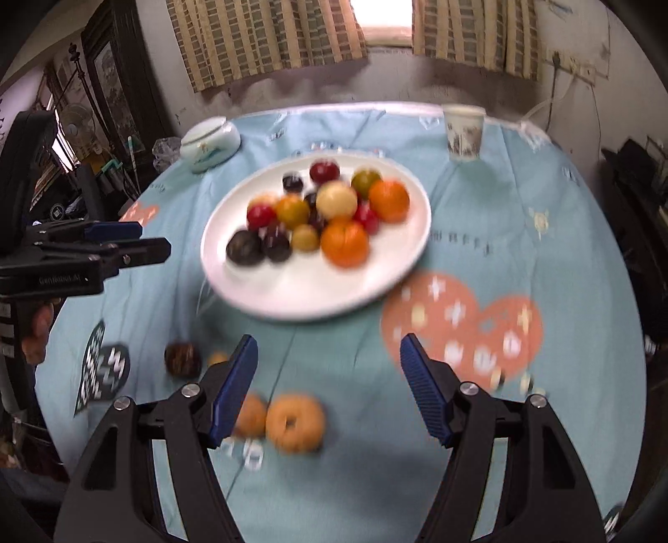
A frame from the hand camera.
how far and which way, in camera directions (left/right, up/down, forward/back), is the dark wrinkled fruit at <244, 246> from the white plate at <304, 287>?
(a) 6.4 centimeters to the left; 4.1 centimeters down; 1.4 centimeters forward (b) 6.4 centimeters to the right; 4.1 centimeters up; 1.4 centimeters forward (c) 6.4 centimeters to the left; 4.1 centimeters up; 1.4 centimeters forward (d) 6.4 centimeters to the right; 4.1 centimeters down; 1.4 centimeters forward
(c)
Would the smooth tan round fruit at <337, 200> be narrow enough for fingers opened to 2 centimeters?
(a) No (b) Yes
(a)
Tell me whether the smooth tan round fruit at <337, 200> needs to go down or up in the image to reach the white plate at <304, 287>.
(a) up (b) down
(b)
